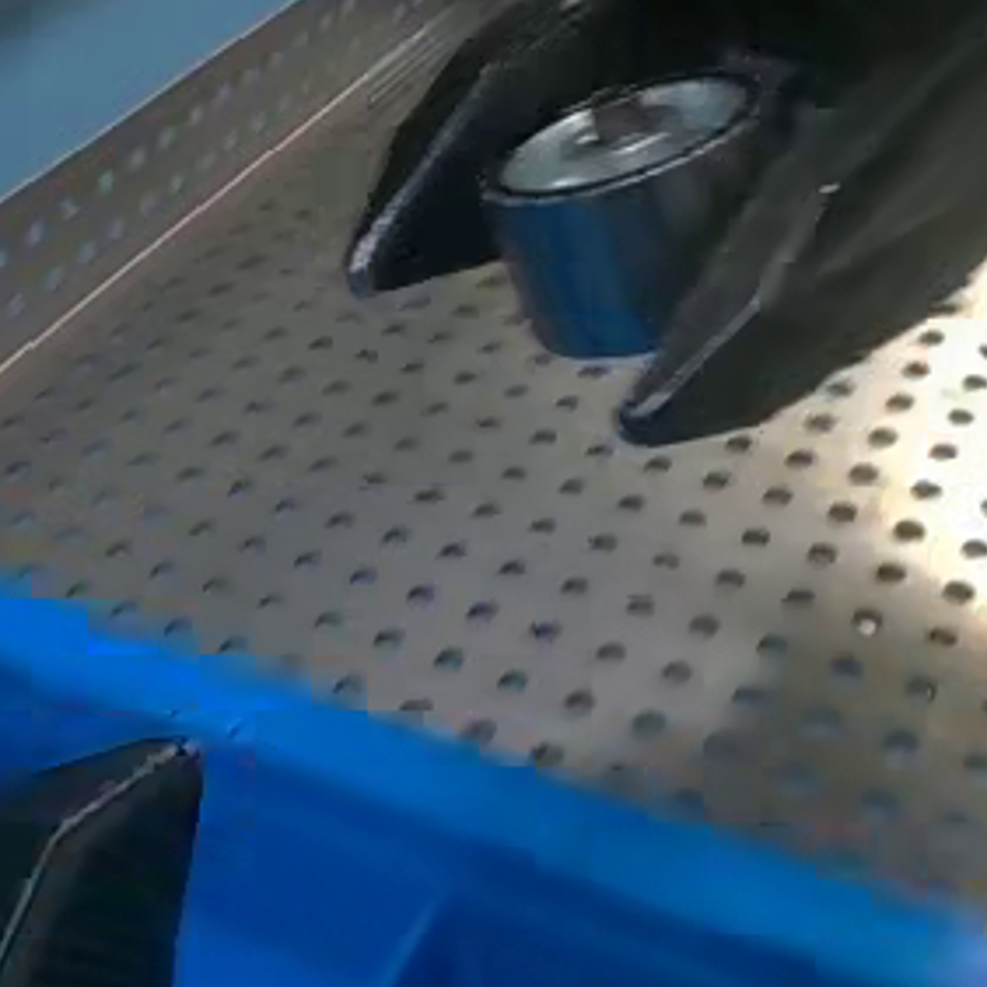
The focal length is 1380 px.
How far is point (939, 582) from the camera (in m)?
0.292
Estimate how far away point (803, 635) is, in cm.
28.5
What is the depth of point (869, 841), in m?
0.246
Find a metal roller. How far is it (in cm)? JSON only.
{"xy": [607, 208], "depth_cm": 15.1}
